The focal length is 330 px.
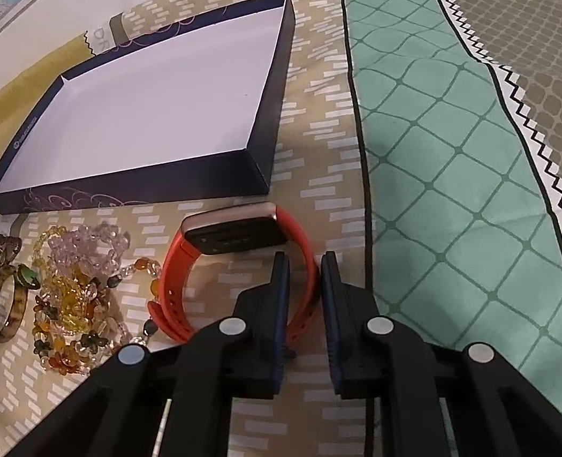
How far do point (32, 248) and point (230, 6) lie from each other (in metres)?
0.258

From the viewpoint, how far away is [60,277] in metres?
0.152

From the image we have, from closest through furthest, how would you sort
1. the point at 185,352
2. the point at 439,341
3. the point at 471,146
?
the point at 185,352, the point at 439,341, the point at 471,146

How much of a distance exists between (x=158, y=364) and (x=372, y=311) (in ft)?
0.195

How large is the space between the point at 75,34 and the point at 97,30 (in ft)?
0.201

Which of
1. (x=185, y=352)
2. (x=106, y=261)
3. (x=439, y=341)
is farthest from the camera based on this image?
(x=106, y=261)

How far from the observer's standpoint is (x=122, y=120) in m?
0.240

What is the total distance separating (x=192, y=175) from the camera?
0.151m

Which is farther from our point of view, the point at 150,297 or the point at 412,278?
the point at 150,297

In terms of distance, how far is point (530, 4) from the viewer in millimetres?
168

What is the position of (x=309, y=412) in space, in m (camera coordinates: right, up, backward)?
(0.009, -0.067, -0.105)

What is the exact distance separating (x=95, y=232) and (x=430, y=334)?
0.182 m

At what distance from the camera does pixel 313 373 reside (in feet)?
0.369

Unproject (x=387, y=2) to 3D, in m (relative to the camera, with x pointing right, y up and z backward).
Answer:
(0.087, 0.183, -0.213)

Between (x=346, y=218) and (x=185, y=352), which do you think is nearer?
(x=185, y=352)

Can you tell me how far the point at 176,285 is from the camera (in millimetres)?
141

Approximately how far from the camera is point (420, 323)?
10.8cm

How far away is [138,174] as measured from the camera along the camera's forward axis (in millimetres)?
155

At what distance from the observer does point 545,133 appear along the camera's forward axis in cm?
12.2

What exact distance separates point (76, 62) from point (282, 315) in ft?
1.571

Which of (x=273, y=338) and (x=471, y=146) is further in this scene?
(x=471, y=146)

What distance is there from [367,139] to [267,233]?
0.233ft

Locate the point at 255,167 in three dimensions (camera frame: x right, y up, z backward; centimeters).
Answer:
(-1.2, 2.7, -14.3)
